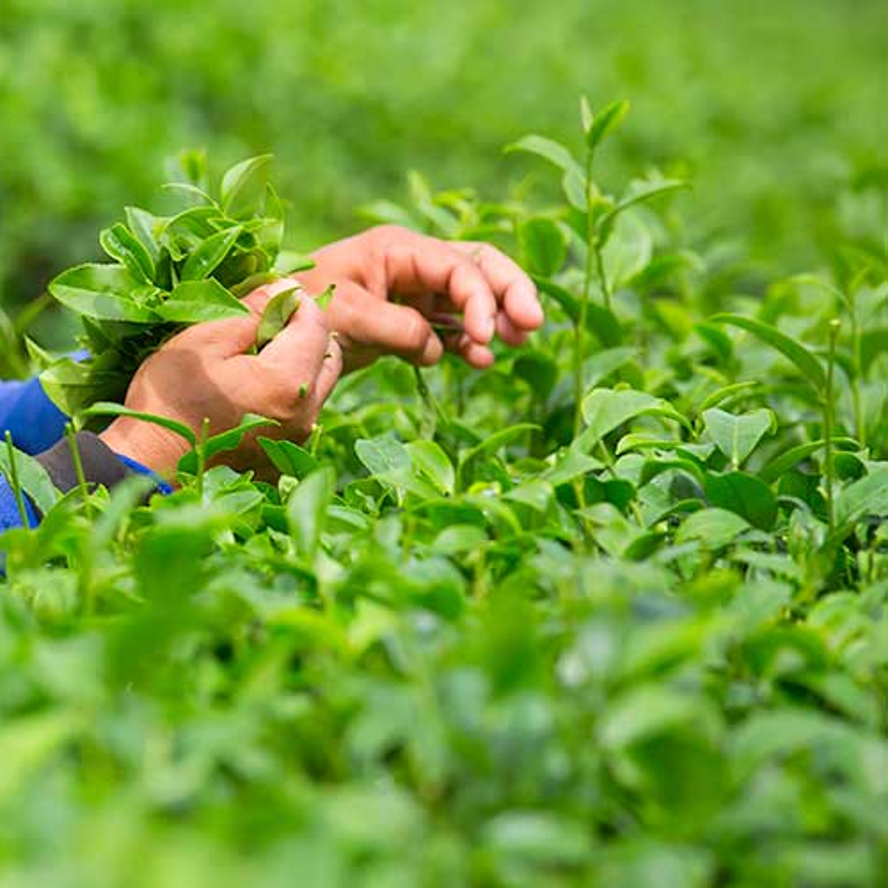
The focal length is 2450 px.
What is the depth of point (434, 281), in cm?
155.5
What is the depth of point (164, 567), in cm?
109.4
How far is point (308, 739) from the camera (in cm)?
105.3
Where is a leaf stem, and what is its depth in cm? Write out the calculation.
Position in the image: (830, 418)
Endpoints: (828, 530), (833, 318)
Size in the image = sqrt((833 - 828)^2 + (530 - 318)^2) = 212 px
Real size: about 10.9 cm
Distance from the camera = focal length * real size / size in the image = 2450 * 10.9 / 212 = 126.0 cm
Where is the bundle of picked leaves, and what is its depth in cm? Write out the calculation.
Position in the image: (169, 277)
Endpoints: (45, 388), (272, 189)
Size in the image = sqrt((272 - 45)^2 + (388 - 189)^2) = 302 px
Real size: about 16.9 cm
Distance from the camera = focal length * real size / size in the image = 2450 * 16.9 / 302 = 137.1 cm
